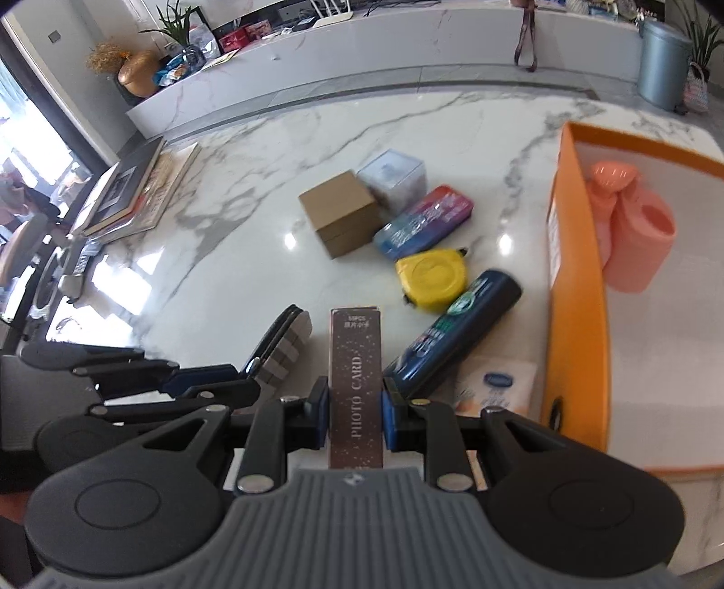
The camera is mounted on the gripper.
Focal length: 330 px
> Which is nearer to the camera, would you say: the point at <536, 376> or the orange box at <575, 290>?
orange box at <575, 290>
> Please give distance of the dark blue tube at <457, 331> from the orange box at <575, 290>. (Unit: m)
0.079
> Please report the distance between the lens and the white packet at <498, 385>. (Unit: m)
0.202
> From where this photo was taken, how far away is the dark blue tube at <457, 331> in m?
0.209
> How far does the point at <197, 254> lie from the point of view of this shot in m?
0.343
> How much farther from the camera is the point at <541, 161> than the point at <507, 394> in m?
0.101
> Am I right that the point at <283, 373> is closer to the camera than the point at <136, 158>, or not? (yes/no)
yes
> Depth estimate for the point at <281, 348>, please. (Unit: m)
0.235
